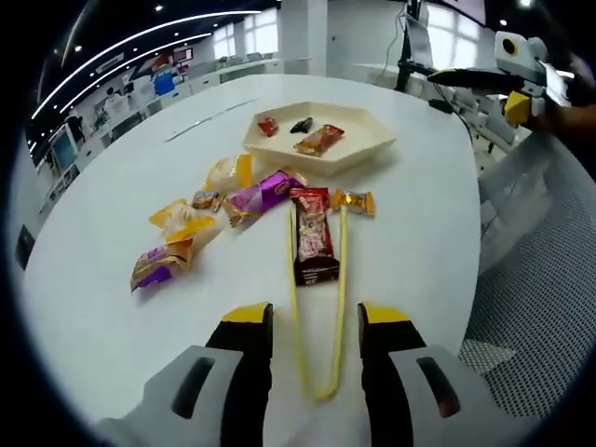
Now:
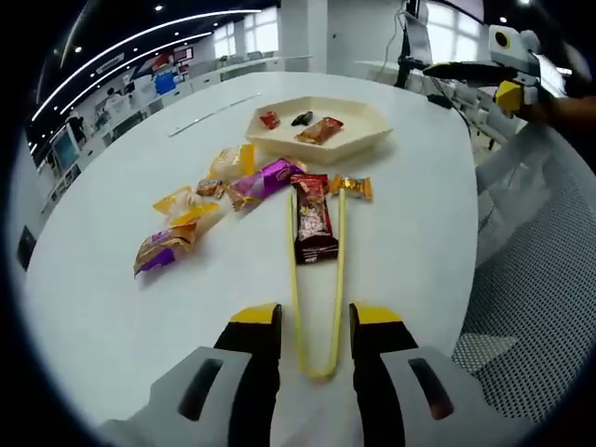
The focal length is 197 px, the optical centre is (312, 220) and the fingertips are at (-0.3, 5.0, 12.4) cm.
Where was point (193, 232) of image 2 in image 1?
[189, 248]
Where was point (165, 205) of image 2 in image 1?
[160, 218]
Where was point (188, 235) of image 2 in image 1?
[184, 252]
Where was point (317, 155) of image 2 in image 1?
[316, 167]
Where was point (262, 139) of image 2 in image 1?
[260, 149]
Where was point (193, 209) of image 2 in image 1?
[189, 224]
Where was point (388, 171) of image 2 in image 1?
[390, 183]
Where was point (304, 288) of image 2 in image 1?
[305, 309]
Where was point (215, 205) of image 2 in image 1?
[211, 219]
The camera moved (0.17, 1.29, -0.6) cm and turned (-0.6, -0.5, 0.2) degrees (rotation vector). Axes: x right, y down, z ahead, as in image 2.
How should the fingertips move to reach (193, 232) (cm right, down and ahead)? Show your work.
Match in image 1: (189, 248)
Lens distortion: too large to triangulate
Estimated depth: about 15.0 cm
Right of the camera: about -10.5 cm
Down from the camera: about 1.0 cm
Offset = (right, down, depth) - fingertips = (-10.5, 1.0, 15.0) - (-0.3, 5.0, 12.4) = (-10.2, -4.0, 2.6) cm
Between the fingers? no
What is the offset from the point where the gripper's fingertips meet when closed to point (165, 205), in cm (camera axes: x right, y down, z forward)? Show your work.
Match in image 1: (160, 218)
Lens distortion: too large to triangulate
Estimated depth: about 16.8 cm
Right of the camera: about -15.9 cm
Down from the camera: about -1.6 cm
Offset = (right, down, depth) - fingertips = (-15.9, -1.6, 16.8) - (-0.3, 5.0, 12.4) = (-15.6, -6.6, 4.4) cm
Between the fingers? no
